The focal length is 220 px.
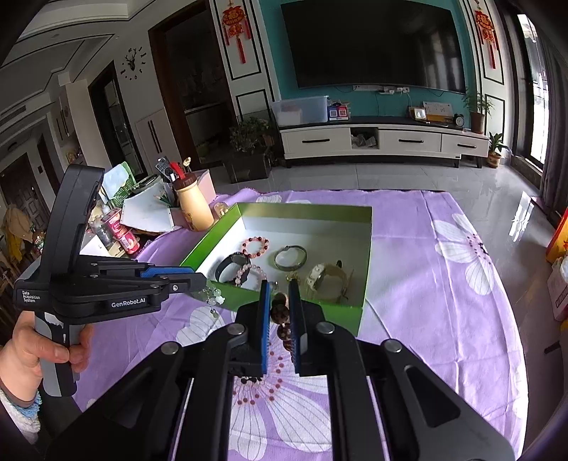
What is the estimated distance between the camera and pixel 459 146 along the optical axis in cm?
135.8

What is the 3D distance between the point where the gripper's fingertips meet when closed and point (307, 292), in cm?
18.6

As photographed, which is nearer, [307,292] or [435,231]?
[307,292]

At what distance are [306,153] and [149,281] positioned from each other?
187.1cm

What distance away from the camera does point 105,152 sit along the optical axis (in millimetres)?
2614

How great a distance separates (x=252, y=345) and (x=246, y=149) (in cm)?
212.5

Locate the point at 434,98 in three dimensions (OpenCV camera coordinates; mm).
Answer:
(1460, -1266, 1398)

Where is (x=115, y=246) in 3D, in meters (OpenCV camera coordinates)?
(-0.495, 0.046, 0.515)

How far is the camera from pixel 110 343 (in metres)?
0.279

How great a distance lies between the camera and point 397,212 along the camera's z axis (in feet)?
1.460

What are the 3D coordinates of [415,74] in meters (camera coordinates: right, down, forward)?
(1.228, -1.427, 1.316)

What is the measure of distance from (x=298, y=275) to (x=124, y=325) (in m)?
0.353

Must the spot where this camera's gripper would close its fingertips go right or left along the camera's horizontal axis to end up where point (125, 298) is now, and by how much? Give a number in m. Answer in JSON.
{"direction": "left", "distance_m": 0.104}

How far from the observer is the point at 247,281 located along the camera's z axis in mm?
369

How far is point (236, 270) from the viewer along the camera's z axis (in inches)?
15.51

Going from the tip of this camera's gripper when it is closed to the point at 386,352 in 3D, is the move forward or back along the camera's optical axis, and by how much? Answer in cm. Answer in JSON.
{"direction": "back", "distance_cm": 7.0}

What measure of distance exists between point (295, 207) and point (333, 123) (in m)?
1.542

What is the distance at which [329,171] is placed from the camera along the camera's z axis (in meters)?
1.786

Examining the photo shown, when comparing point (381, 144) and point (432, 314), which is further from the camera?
point (381, 144)

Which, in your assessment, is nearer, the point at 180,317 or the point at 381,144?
the point at 180,317

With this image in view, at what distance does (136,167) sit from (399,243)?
4003 mm

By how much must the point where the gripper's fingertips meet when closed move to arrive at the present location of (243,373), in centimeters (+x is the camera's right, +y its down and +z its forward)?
(-1.5, 1.5, -6.4)

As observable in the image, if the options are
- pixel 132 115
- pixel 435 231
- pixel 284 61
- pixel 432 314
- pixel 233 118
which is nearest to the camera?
pixel 432 314

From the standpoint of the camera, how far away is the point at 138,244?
547 millimetres

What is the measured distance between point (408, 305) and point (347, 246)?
0.159 metres

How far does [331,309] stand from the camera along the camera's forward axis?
22.3 centimetres

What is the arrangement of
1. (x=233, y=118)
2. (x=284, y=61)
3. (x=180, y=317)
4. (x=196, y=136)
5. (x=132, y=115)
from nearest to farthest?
(x=180, y=317), (x=284, y=61), (x=233, y=118), (x=132, y=115), (x=196, y=136)
